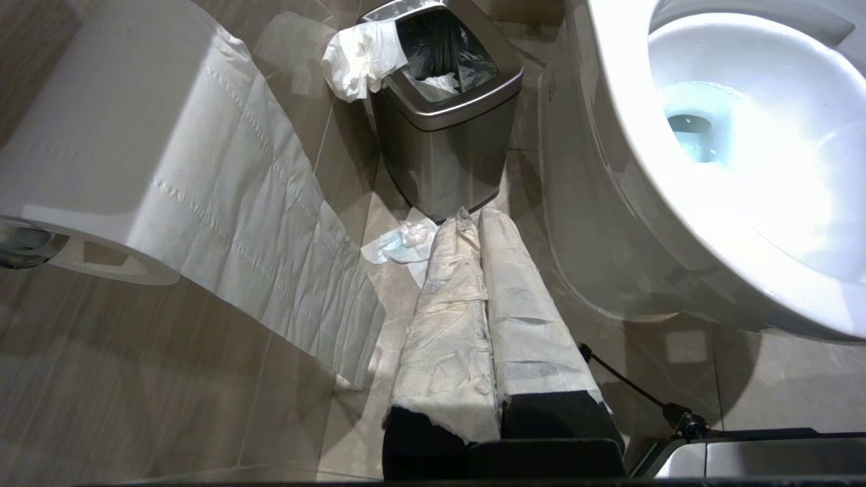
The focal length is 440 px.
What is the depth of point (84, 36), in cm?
16.1
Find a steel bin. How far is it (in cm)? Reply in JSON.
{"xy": [447, 128], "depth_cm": 58.8}
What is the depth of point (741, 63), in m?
0.576
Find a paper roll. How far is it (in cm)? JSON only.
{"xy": [101, 135], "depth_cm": 14.9}
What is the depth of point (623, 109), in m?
0.405
